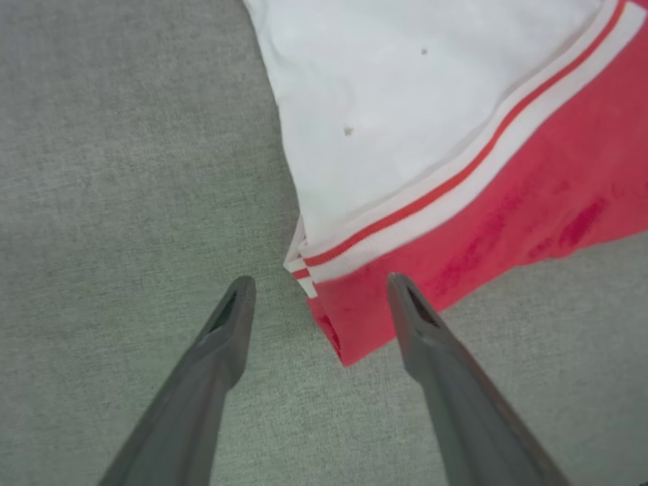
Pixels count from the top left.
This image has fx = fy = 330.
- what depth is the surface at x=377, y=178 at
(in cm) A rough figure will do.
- approximately 13 cm
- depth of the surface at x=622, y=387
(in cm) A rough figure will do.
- approximately 16 cm
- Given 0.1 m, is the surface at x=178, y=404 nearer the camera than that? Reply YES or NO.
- YES
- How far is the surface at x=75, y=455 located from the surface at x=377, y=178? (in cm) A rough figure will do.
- approximately 17 cm
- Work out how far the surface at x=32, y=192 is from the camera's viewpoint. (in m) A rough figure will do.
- approximately 0.13 m
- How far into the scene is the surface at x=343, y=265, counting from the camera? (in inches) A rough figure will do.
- approximately 5 in
